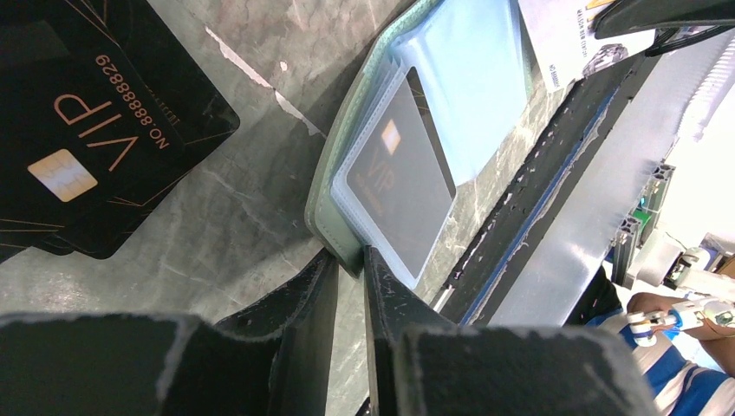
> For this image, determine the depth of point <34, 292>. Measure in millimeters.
approximately 99 mm
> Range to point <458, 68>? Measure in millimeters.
approximately 159 mm
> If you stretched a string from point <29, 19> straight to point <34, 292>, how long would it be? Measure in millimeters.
approximately 69 mm
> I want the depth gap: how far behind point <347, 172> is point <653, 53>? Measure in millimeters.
approximately 221 mm
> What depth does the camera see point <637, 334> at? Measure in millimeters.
approximately 904 mm
